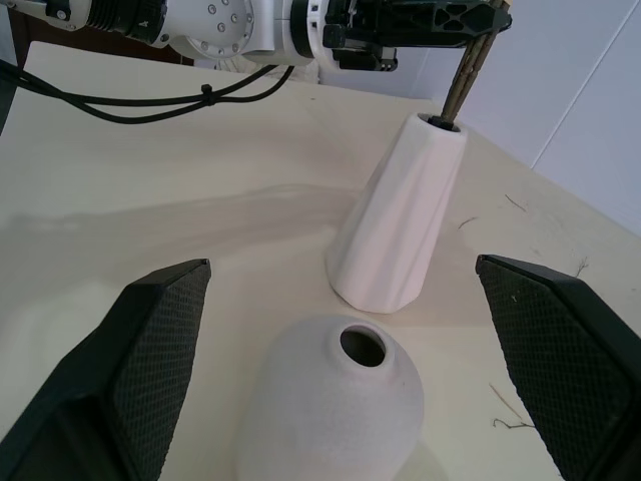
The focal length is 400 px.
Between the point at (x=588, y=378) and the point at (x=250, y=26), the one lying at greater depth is the point at (x=250, y=26).
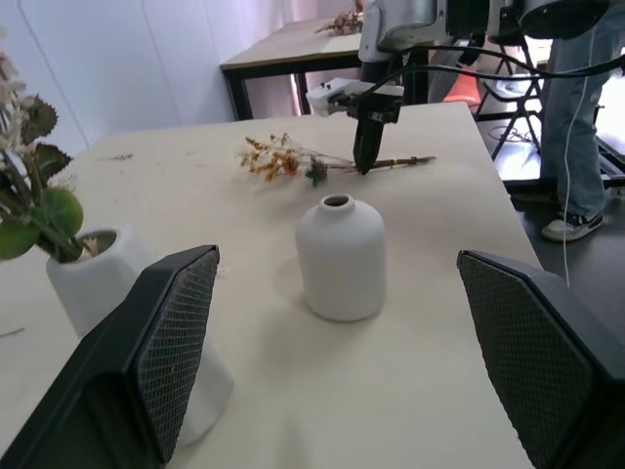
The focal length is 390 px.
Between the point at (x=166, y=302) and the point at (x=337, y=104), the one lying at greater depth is the point at (x=337, y=104).
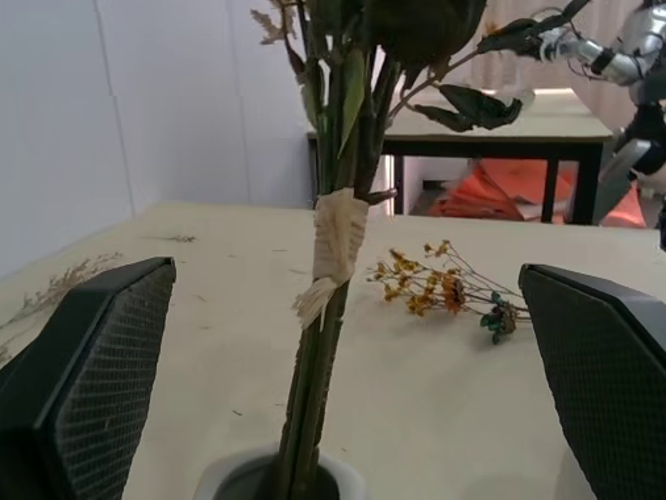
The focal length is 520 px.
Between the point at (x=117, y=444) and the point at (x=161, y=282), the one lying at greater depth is the point at (x=161, y=282).
